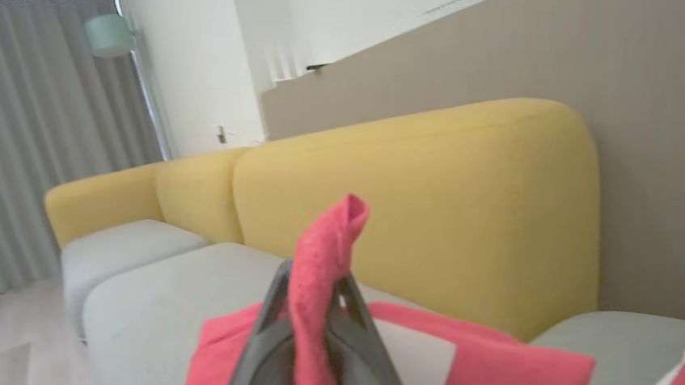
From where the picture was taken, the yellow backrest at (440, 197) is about 71 cm away.
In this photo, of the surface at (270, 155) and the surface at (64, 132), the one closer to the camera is the surface at (270, 155).
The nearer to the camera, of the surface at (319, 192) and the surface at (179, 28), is the surface at (319, 192).
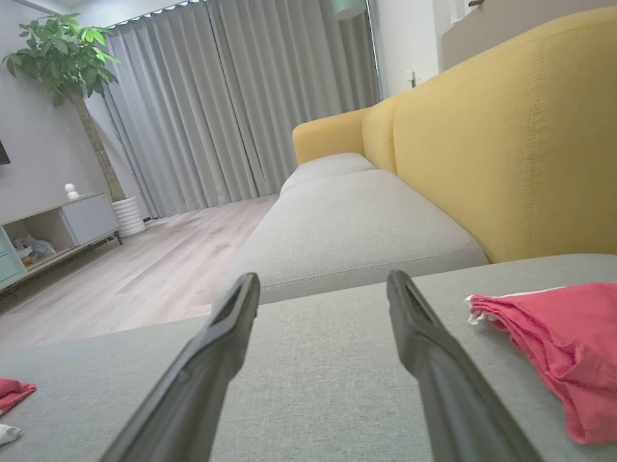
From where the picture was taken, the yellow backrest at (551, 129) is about 46 cm away.
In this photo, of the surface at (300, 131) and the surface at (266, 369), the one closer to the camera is the surface at (266, 369).
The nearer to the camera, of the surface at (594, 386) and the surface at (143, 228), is the surface at (594, 386).
